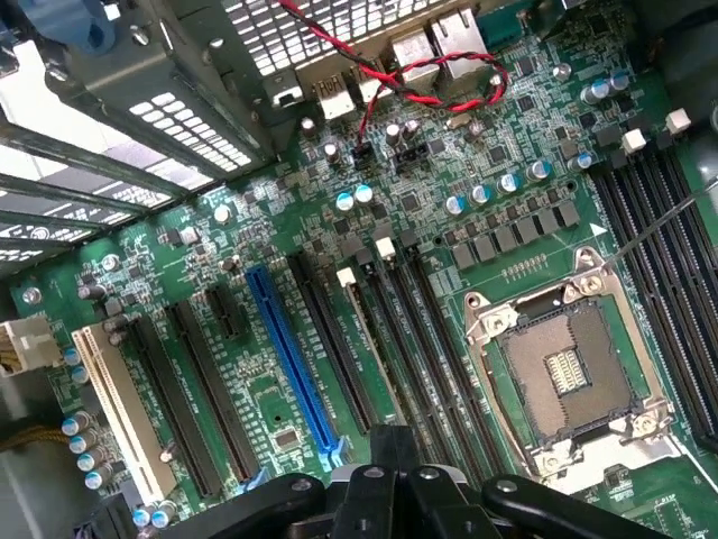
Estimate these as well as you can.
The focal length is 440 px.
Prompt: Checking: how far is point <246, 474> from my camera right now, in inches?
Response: 8.0

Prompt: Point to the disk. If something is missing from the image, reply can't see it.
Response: can't see it

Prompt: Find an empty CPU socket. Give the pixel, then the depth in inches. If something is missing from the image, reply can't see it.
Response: <567, 376>, 8.2in

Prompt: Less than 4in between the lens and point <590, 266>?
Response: no

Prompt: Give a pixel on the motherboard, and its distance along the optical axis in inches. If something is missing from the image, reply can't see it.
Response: <449, 192>, 8.1in

